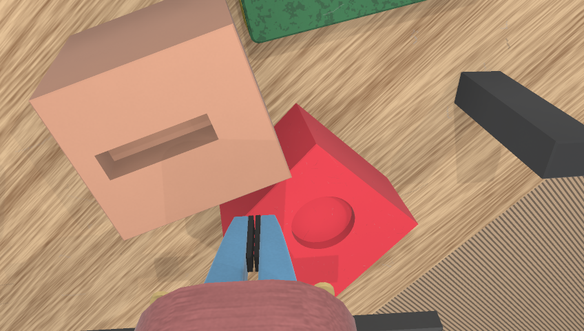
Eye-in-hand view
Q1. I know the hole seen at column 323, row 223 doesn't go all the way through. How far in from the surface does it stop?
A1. Approximately 0.5 centimeters

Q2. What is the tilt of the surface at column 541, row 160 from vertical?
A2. Approximately 0°

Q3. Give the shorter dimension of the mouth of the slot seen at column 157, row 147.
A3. Approximately 1.1 centimeters

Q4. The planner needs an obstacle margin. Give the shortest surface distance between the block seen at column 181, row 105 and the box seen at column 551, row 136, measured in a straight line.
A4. Approximately 10.2 centimeters

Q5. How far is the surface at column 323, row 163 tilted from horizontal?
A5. Approximately 0°

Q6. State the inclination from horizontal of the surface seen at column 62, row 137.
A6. Approximately 0°

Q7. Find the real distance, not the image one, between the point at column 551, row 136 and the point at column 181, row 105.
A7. Approximately 14.3 centimeters

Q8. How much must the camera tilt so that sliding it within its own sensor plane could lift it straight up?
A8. Approximately 57°

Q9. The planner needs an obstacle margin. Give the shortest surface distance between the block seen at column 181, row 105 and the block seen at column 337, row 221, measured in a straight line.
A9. Approximately 1.2 centimeters

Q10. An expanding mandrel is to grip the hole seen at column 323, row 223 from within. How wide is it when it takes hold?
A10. Approximately 3.1 centimeters

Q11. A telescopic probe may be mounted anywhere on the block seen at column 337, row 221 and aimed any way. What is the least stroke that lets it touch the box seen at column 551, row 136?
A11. Approximately 5.5 centimeters

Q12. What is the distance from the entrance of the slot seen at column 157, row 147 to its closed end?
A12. Approximately 1.3 centimeters

